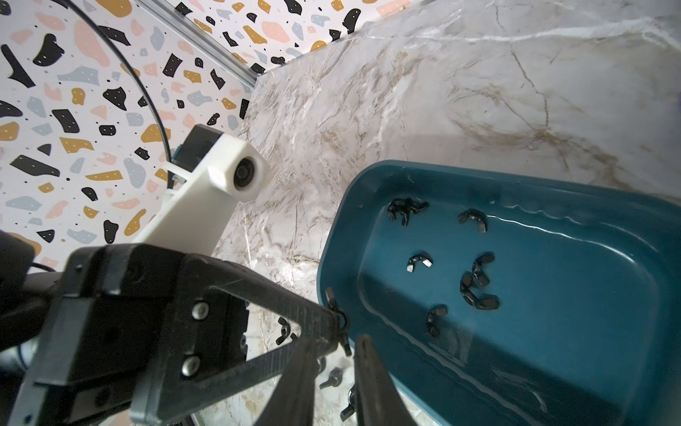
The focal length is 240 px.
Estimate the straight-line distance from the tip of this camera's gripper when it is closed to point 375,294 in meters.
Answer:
0.189

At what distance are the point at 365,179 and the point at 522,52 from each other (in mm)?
199

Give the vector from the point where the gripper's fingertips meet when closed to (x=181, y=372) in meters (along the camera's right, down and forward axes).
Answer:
(-0.062, 0.010, 0.001)

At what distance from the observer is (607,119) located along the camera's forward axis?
19.1 centimetres

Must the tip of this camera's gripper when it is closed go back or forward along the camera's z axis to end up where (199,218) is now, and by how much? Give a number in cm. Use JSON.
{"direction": "forward", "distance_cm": 4.6}

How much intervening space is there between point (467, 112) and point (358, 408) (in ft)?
0.939

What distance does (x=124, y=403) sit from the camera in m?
0.095

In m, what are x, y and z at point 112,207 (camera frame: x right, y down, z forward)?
(-0.506, -0.009, 0.542)

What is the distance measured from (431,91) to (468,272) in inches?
8.24

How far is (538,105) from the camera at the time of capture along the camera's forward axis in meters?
0.223

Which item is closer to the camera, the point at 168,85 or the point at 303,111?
the point at 303,111

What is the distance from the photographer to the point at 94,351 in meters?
0.085

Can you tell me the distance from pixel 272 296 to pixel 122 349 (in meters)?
0.058

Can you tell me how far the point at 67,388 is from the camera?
80 mm

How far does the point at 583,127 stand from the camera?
0.653ft

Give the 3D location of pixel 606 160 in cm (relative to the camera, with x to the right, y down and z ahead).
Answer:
(21.1, -3.7, 18.5)

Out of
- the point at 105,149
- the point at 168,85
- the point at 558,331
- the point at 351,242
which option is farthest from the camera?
the point at 168,85

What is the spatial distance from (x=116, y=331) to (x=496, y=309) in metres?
0.249

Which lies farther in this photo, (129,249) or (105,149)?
(105,149)

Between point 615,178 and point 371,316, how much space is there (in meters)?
0.231

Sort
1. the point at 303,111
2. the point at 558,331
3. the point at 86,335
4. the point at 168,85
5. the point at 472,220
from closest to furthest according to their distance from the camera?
1. the point at 86,335
2. the point at 558,331
3. the point at 472,220
4. the point at 303,111
5. the point at 168,85

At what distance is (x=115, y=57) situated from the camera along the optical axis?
51.0cm

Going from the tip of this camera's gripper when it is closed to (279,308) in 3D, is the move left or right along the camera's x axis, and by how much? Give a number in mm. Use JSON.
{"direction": "left", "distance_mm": 26}

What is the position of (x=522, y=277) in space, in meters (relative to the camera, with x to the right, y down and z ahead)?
(0.154, 0.051, 0.196)

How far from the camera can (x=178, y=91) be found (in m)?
0.598

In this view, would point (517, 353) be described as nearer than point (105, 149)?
Yes

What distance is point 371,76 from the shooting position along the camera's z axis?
376 millimetres
